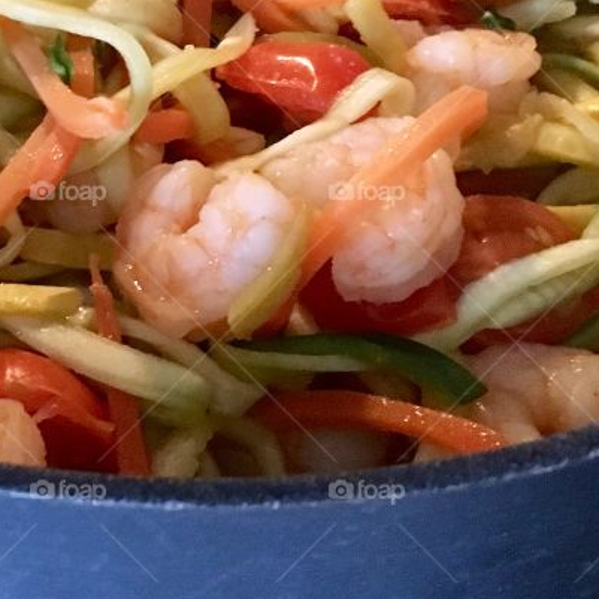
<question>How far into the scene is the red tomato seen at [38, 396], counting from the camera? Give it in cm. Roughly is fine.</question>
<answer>44 cm from the camera.</answer>
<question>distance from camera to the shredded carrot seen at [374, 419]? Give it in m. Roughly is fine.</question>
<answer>Roughly 0.44 m.</answer>
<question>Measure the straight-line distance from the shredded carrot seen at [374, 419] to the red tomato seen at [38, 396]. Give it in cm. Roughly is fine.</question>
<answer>Approximately 6 cm.</answer>
